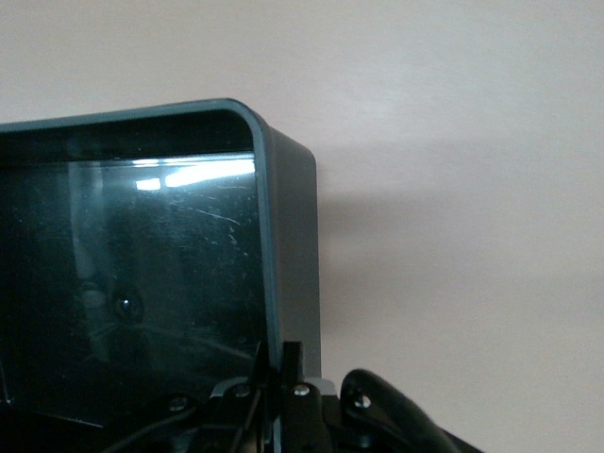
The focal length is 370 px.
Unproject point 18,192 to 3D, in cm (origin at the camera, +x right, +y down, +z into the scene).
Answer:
(-19.6, -2.5, 24.8)

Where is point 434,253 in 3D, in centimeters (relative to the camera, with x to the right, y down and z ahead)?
(9.8, 1.9, 27.6)

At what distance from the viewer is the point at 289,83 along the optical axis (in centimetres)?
26.6

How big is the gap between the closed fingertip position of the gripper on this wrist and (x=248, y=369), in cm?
8.8

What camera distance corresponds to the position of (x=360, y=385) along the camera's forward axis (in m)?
0.125

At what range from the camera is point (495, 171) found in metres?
0.259

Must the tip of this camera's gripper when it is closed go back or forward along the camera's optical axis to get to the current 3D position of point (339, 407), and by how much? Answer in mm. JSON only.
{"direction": "back", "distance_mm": 50}

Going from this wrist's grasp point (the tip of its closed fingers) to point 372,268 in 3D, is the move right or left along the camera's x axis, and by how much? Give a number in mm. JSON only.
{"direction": "right", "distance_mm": 63}

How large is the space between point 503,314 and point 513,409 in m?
0.081

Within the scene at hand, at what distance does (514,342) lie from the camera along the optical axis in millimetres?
280

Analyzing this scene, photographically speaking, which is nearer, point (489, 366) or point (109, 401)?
point (109, 401)

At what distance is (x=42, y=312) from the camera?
0.866 ft

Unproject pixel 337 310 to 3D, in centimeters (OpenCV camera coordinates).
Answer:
(2.6, 6.7, 29.3)

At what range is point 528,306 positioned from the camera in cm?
27.4

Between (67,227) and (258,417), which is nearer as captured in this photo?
(258,417)

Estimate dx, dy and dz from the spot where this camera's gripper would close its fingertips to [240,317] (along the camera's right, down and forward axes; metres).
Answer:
(-0.030, -0.003, 0.066)

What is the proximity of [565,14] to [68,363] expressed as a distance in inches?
16.53

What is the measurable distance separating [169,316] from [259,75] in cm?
18.2

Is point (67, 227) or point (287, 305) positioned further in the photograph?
point (67, 227)

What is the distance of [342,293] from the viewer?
29.0 centimetres

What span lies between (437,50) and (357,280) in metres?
0.175

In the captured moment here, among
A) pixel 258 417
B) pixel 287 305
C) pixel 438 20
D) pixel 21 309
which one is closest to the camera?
pixel 258 417

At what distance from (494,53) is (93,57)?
29.4cm

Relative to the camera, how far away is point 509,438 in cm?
29.5

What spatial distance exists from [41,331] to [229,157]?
197 mm

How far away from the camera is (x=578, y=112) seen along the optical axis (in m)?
0.246

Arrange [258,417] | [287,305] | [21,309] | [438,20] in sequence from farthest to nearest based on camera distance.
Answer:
[21,309], [438,20], [287,305], [258,417]
